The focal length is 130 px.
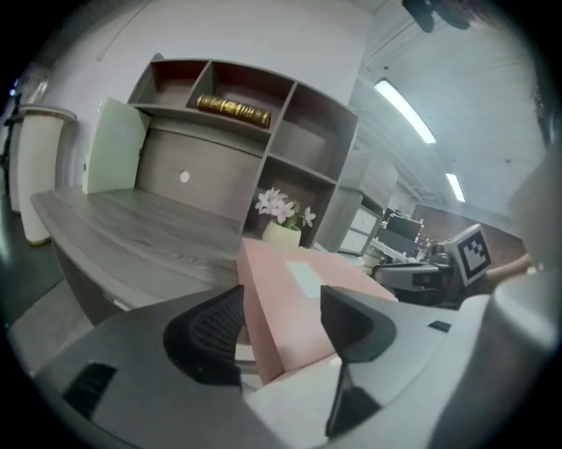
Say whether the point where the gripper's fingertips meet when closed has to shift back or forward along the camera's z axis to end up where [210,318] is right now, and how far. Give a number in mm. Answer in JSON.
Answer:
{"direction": "back", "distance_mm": 56}

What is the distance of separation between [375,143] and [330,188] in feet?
9.907

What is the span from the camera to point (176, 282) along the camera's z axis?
16.0cm

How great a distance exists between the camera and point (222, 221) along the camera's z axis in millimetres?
472

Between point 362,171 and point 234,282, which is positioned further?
point 362,171

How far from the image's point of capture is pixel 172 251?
0.217 m

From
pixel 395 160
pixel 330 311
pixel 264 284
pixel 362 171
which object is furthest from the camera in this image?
pixel 395 160

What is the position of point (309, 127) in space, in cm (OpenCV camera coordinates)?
(10.9, -39.5, 46.8)

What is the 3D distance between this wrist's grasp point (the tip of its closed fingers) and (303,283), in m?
0.089

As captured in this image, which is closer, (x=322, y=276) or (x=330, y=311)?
(x=330, y=311)

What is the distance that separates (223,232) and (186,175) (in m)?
0.313

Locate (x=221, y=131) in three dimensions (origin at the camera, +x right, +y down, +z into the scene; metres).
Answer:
(-0.228, -0.347, 0.409)

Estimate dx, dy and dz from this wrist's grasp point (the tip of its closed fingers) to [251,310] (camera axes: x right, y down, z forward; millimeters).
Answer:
(-46, 53, 32)

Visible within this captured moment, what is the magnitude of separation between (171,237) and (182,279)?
140 millimetres

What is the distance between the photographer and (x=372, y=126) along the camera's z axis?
1845 mm

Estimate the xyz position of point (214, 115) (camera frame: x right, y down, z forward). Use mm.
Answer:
(-199, -318, 297)

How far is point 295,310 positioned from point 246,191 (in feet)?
1.533

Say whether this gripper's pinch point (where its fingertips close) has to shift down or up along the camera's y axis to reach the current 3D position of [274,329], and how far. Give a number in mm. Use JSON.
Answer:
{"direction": "down", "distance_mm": 43}

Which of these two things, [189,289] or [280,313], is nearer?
[280,313]

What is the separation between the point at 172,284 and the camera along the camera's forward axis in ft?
0.501

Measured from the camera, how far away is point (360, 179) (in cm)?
65.3

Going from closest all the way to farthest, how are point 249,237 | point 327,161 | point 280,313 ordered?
point 280,313 → point 249,237 → point 327,161

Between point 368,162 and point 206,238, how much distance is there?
829mm

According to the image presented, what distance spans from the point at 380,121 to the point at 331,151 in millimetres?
2381

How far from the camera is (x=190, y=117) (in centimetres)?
32.2

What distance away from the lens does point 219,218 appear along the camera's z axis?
0.483m

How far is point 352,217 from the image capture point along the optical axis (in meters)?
0.691
